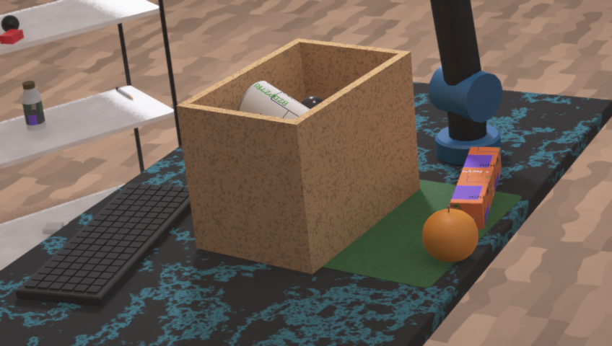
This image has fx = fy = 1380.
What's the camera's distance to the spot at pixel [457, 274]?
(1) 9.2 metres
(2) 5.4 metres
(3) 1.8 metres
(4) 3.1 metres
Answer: (3)
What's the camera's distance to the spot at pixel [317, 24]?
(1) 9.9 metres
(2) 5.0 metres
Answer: (2)
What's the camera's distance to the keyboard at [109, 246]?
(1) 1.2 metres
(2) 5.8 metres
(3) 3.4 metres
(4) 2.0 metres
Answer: (4)
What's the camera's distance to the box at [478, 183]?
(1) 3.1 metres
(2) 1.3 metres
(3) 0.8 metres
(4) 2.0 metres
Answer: (4)
